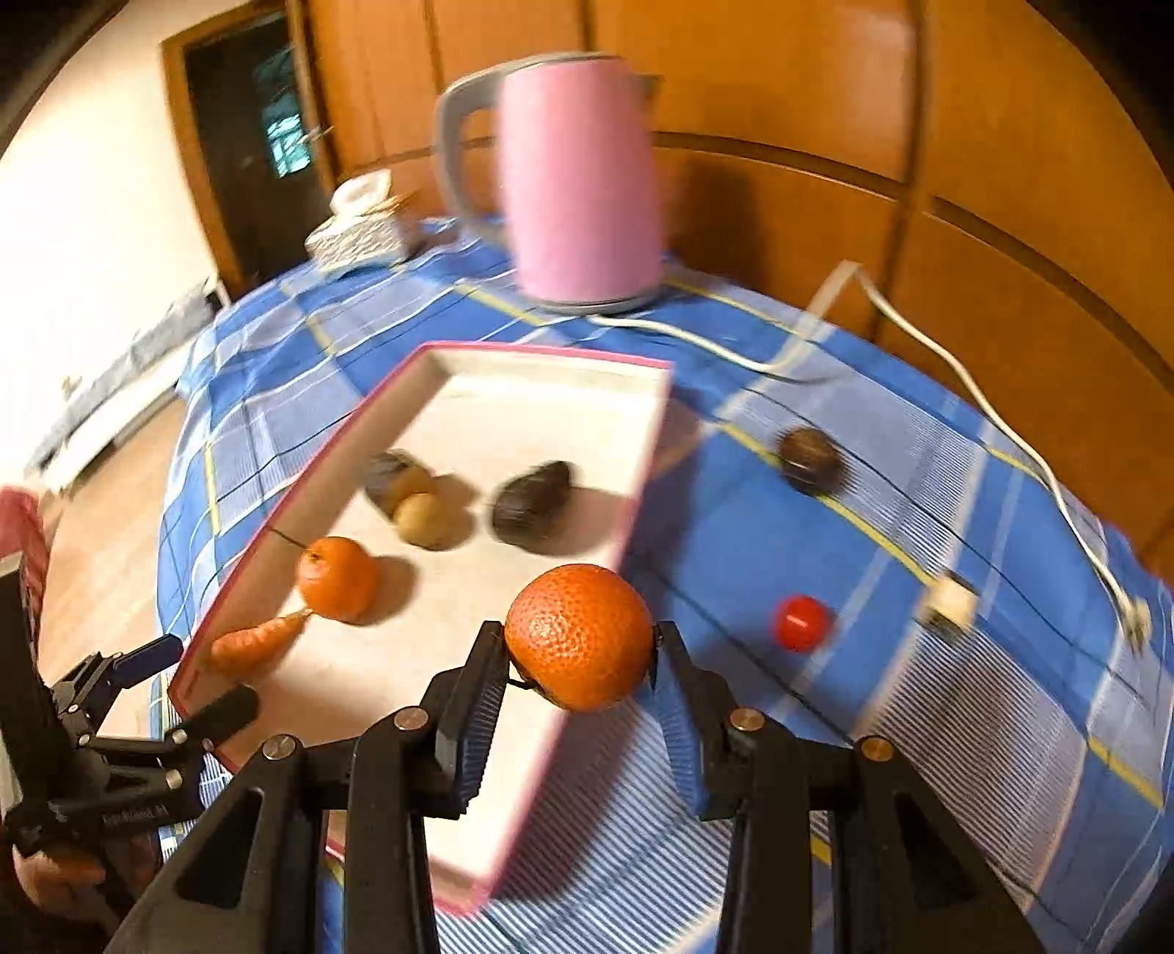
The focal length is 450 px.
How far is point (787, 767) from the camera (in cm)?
6.0
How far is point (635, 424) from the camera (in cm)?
27.5
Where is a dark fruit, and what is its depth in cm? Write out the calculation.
Pixel: (527, 508)
Endpoints: (512, 544), (549, 462)
Size in pixels = sqrt((549 - 512)^2 + (544 - 462)^2) = 90 px
True size ≈ 4.1 cm
Distance from the camera = focal length * true size / size in pixels = 450 * 4.1 / 90 = 20.5 cm
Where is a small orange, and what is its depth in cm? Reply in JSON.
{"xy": [577, 627], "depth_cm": 10.1}
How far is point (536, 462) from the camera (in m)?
0.260
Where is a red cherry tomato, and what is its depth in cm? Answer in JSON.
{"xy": [800, 617], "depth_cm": 17.5}
